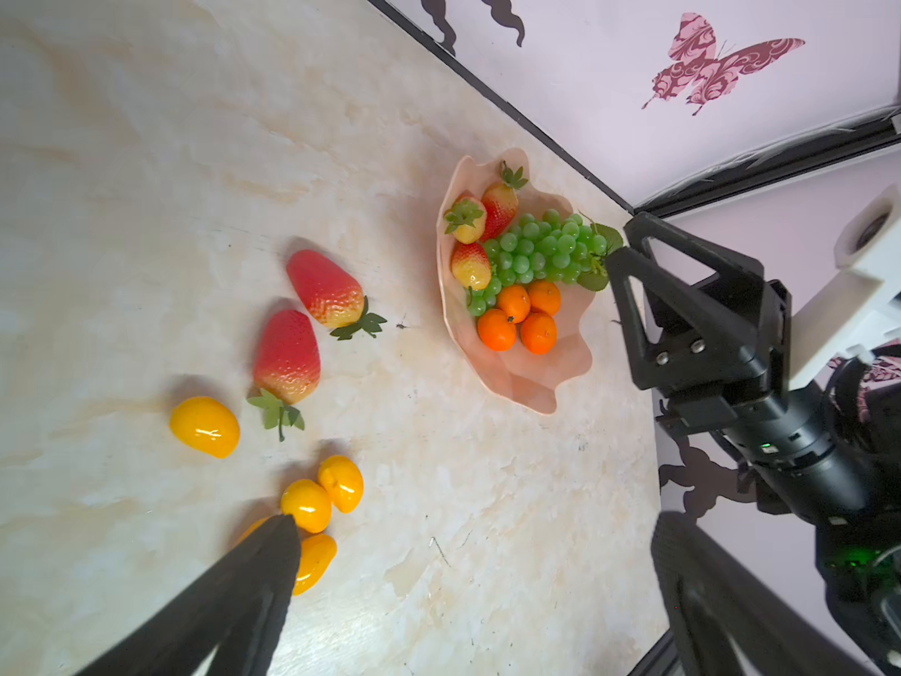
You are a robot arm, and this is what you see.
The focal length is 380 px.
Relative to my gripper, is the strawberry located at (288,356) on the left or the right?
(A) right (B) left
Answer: (B) left
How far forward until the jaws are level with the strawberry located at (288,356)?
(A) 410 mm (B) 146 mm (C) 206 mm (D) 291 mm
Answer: (B) 146 mm
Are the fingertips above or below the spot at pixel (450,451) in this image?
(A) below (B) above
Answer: (A) below
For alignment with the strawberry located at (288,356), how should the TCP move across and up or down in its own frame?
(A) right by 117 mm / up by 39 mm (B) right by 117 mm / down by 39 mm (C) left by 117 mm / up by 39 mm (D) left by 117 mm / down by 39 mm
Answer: (D) left by 117 mm / down by 39 mm
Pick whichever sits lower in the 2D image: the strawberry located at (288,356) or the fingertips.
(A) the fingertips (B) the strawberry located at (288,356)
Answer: (A) the fingertips
